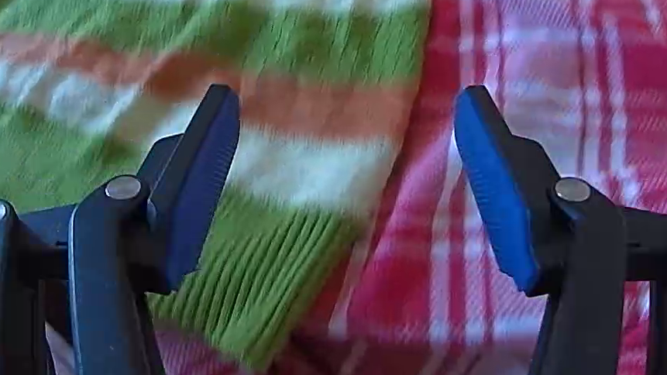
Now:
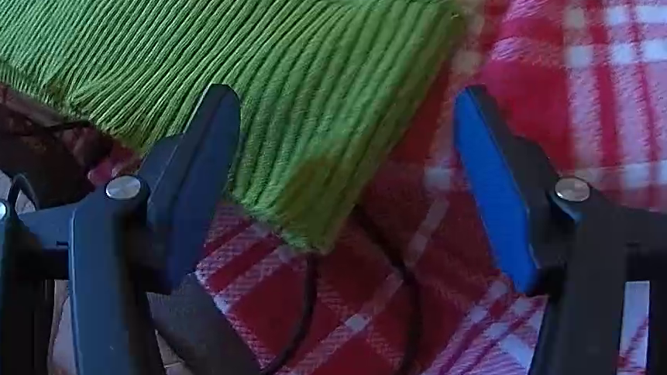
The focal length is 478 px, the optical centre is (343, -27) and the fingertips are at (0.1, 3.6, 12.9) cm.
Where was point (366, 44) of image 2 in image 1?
[289, 243]
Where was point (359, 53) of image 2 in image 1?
[284, 249]
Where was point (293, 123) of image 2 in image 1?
[241, 292]
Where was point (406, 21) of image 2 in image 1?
[315, 229]
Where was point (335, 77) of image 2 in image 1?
[269, 265]
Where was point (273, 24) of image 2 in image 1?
[227, 223]
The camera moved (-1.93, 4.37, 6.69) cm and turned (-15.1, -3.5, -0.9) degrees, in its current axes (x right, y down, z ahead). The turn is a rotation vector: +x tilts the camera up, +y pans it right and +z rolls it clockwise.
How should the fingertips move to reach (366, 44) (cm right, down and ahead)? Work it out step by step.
Same point in image 1: (289, 243)
Lens distortion: too large to triangulate
Depth ≈ 13.8 cm
Right of the camera = (x - centre x) × depth / focal length = (366 - 343) × 13.8 / 478 = 0.7 cm
Down from the camera = (y - centre y) × depth / focal length = (44 - (-27)) × 13.8 / 478 = 2.0 cm
Offset = (right, down, depth) - fingertips = (0.7, 2.0, 13.8) - (0.1, 3.6, 12.9) = (0.6, -1.6, 0.9) cm
Between the fingers? maybe
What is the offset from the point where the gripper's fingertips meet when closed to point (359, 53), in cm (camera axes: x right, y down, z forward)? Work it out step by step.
Same point in image 1: (284, 249)
Lens distortion: too large to triangulate
Depth ≈ 13.7 cm
Right of the camera = (x - centre x) × depth / focal length = (359 - 343) × 13.7 / 478 = 0.5 cm
Down from the camera = (y - centre y) × depth / focal length = (53 - (-27)) × 13.7 / 478 = 2.3 cm
Offset = (right, down, depth) - fingertips = (0.5, 2.3, 13.7) - (0.1, 3.6, 12.9) = (0.4, -1.3, 0.8) cm
Between the fingers? maybe
